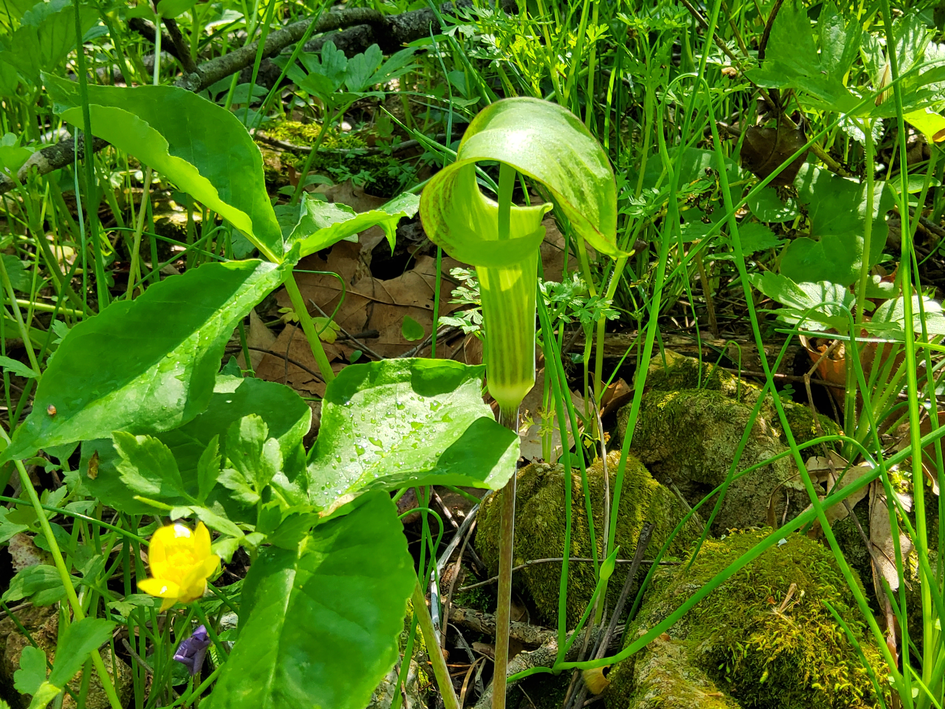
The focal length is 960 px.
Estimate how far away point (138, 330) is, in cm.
25.8
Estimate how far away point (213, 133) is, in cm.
27.5
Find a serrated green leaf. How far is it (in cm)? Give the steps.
Location: (145, 357)
Endpoints: (4, 454), (287, 264)
Size in pixels = √((287 − 4)² + (454 − 264)²) = 341 px
True size ≈ 8.9 cm
Depth = focal length × true size / size in pixels = 960 × 8.9 / 341 = 25.1 cm
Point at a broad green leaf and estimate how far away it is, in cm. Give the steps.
Location: (183, 149)
Endpoints: (49, 76), (285, 249)
Size in pixels = √((285 − 49)² + (249 − 76)²) = 293 px
True size ≈ 8.4 cm
Depth = focal length × true size / size in pixels = 960 × 8.4 / 293 = 27.5 cm
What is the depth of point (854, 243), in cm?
45.5
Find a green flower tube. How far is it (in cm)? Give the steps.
Location: (519, 245)
Endpoints: (499, 407), (536, 100)
Size in pixels = √((536 − 499)² + (407 − 100)²) = 309 px
True size ≈ 7.6 cm
Depth = focal length × true size / size in pixels = 960 × 7.6 / 309 = 23.6 cm
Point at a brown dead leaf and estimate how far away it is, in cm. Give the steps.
Location: (886, 538)
Endpoints: (878, 481), (883, 595)
Size in pixels = √((883 − 878)² + (595 − 481)²) = 114 px
True size ≈ 4.8 cm
Depth = focal length × true size / size in pixels = 960 × 4.8 / 114 = 40.4 cm
